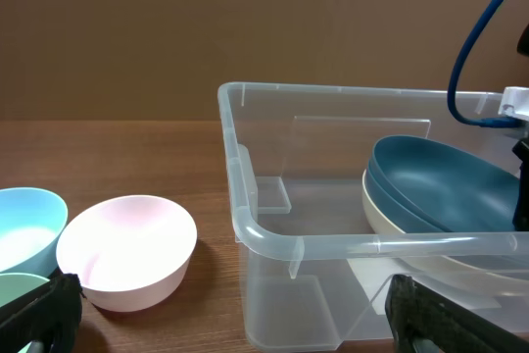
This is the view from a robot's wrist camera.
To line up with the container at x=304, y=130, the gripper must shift right.
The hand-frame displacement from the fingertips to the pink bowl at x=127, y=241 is 0.11 metres to the left, 0.13 metres down and 0.19 metres forward.
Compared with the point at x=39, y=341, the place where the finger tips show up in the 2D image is higher.
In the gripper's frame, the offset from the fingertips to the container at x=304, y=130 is 0.09 metres to the right, 0.05 metres down and 0.32 metres forward.
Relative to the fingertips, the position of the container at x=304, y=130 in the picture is higher.
